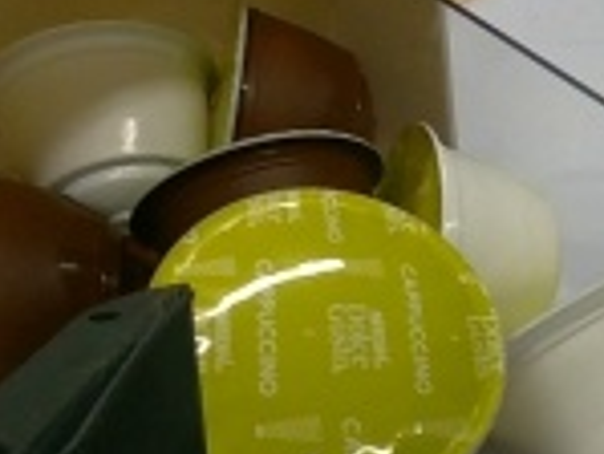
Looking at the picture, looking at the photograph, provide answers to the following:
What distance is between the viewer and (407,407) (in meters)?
0.13

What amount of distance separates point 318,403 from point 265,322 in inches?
0.59

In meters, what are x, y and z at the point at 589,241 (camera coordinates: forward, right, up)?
(0.176, 0.060, -0.003)

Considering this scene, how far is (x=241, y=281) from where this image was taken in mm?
137

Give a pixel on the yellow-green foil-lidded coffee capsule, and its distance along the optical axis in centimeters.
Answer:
(330, 350), 13.1 centimeters

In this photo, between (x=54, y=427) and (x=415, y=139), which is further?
(x=415, y=139)

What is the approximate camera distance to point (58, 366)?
8.1 cm

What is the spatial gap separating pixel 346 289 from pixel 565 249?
65mm

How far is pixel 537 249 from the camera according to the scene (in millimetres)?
166

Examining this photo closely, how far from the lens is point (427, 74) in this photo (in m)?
0.20

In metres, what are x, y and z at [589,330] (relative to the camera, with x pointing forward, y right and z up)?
(0.144, 0.049, -0.018)

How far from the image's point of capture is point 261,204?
14.5cm

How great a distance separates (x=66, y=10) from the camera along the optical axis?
0.22m

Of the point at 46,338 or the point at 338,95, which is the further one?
the point at 338,95

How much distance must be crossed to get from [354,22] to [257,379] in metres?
0.11

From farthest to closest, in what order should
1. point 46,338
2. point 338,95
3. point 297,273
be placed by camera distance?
point 338,95 → point 46,338 → point 297,273

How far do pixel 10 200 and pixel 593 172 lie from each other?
0.11 m

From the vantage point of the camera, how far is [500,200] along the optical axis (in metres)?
0.17
